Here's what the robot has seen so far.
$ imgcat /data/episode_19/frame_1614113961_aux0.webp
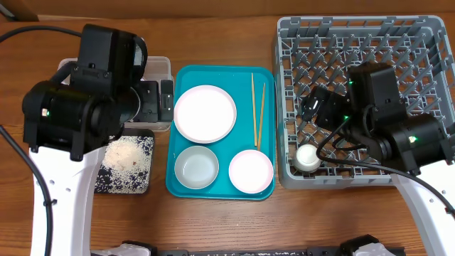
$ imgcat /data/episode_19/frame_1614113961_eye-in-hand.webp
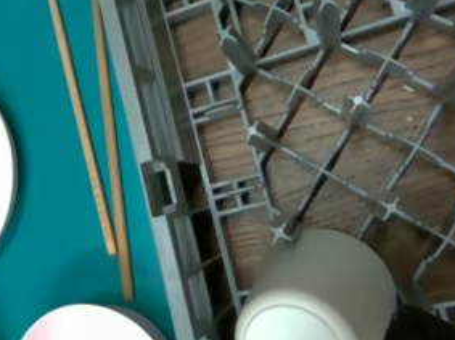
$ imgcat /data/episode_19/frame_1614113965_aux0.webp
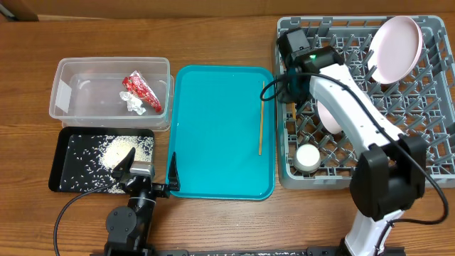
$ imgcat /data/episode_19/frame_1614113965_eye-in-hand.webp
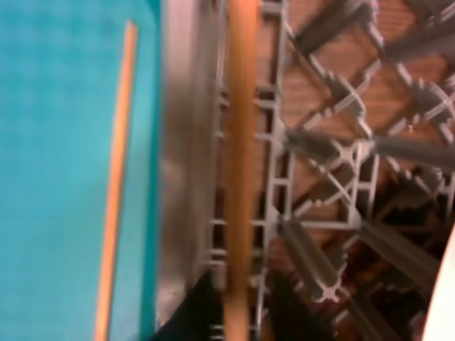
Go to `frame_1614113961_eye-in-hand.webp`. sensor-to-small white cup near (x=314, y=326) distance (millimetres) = 241
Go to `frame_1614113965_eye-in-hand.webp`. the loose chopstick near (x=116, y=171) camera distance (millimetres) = 191
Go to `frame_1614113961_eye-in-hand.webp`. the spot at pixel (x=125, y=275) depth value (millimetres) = 373
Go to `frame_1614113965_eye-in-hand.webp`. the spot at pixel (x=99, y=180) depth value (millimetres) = 194
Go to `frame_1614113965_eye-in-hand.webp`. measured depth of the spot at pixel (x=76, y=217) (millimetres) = 198
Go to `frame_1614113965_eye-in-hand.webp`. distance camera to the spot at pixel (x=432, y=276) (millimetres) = 126
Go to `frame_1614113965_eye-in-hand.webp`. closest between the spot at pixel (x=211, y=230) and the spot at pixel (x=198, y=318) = spot at pixel (x=198, y=318)
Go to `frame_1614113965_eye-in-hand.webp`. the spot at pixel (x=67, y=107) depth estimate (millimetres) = 187
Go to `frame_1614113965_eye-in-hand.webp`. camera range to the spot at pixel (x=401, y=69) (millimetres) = 175
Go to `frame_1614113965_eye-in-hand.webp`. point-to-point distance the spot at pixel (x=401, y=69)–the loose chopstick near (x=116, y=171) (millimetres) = 180
